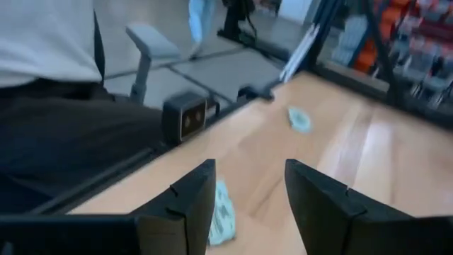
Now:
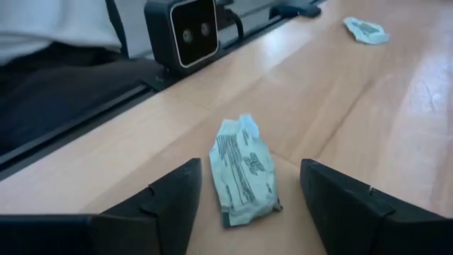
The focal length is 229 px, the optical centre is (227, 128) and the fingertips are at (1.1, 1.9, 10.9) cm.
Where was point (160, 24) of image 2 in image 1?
[173, 116]
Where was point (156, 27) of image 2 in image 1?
[170, 117]
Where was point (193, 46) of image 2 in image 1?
[189, 127]
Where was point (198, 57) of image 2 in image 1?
[190, 132]
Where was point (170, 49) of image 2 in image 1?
[176, 131]
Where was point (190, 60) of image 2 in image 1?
[185, 134]
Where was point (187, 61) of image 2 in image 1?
[183, 135]
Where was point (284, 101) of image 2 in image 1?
[243, 170]
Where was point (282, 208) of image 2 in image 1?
[236, 238]
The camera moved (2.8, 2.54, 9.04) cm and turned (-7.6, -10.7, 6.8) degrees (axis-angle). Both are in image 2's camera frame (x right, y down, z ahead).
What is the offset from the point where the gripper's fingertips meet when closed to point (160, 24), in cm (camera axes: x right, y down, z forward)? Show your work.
Match in image 1: (173, 116)
Lens distortion: small
Corrected for the turn = (173, 116) rotated by (7.6, 10.7, -6.8) degrees = (213, 90)
Parallax in y = 90 − 24 = 66 px
Pixels from centre = 90 − 128 = -38 px
Depth = (focal length × move down − pixels from centre × move ahead) ÷ parallax = (229 × 2.54 − (-38) × 9.04) ÷ 66 = (581.66 − (-343.52)) ÷ 66 = 925.18 ÷ 66 = 14.0 cm
Right of the camera = (x − centre x) × depth ÷ focal length = (160 − 227) × 14.0 ÷ 229 = -4.1 cm
Down from the camera = (y − centre y) × depth ÷ focal length = (24 − 128) × 14.0 ÷ 229 = -6.4 cm
Offset = (right, down, depth) − fingertips = (-4.1, -6.4, 14.0) − (1.1, 1.9, 10.9) = (-5.2, -8.3, 3.1) cm
Is that point where the fingertips would close? no
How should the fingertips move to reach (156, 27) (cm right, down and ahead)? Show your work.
Match in image 1: (170, 117)
Lens distortion: small
Corrected for the turn = (170, 117) rotated by (7.6, 10.7, -6.8) degrees = (211, 91)
Parallax in y = 91 − 27 = 64 px
Pixels from centre = 91 − 128 = -37 px
Depth = (focal length × move down − pixels from centre × move ahead) ÷ parallax = (229 × 2.54 − (-37) × 9.04) ÷ 64 = (581.66 − (-334.48)) ÷ 64 = 916.14 ÷ 64 = 14.3 cm
Right of the camera = (x − centre x) × depth ÷ focal length = (156 − 227) × 14.3 ÷ 229 = -4.4 cm
Down from the camera = (y − centre y) × depth ÷ focal length = (27 − 128) × 14.3 ÷ 229 = -6.3 cm
Offset = (right, down, depth) − fingertips = (-4.4, -6.3, 14.3) − (1.1, 1.9, 10.9) = (-5.5, -8.2, 3.4) cm
Is that point where the fingertips would close? no
